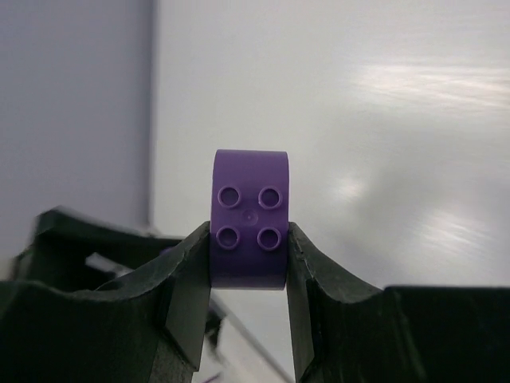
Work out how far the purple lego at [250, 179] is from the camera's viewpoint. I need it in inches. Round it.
Roughly 5 in from the viewpoint.
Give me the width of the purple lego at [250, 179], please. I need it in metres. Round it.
The purple lego at [250, 179]: about 0.03 m.
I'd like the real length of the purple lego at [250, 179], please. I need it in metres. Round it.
It's about 0.06 m long.
